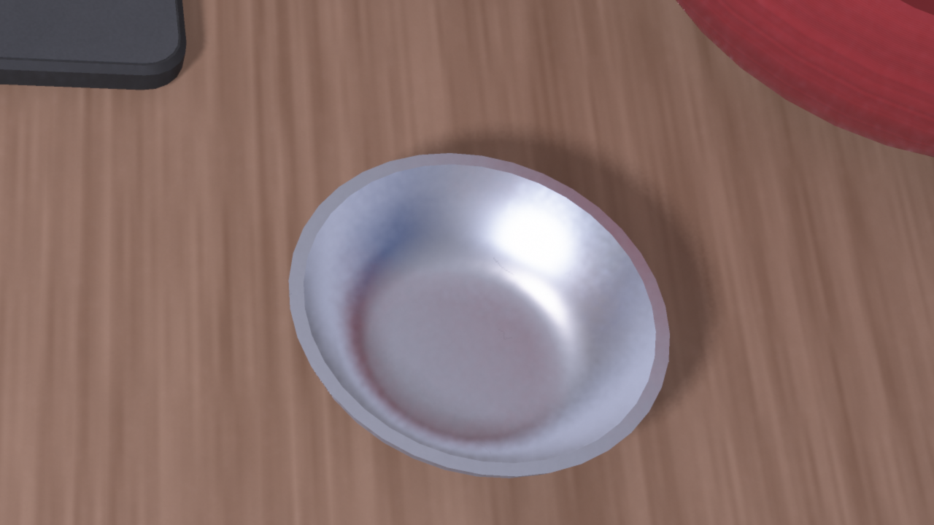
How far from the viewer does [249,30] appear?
547 mm

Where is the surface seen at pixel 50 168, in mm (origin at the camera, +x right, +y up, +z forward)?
(-88, 20, 511)

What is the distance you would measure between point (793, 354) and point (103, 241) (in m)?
0.151

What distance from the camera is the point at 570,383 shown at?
503 millimetres

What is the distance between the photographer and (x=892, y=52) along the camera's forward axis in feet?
1.599

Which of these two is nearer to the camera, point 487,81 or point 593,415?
point 593,415

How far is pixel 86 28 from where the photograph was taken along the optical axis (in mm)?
525

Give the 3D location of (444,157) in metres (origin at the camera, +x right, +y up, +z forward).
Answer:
(-0.005, 0.022, 0.511)

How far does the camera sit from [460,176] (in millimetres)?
512

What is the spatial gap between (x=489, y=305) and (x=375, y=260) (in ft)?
0.086

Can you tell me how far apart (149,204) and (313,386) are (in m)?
0.055

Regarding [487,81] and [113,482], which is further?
[487,81]

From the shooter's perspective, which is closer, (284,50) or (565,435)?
(565,435)

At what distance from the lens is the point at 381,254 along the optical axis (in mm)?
508

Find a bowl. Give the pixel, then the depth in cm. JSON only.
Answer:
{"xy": [479, 315], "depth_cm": 50.9}

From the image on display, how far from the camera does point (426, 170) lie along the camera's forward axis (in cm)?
50.9

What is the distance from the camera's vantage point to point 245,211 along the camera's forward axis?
20.31 inches
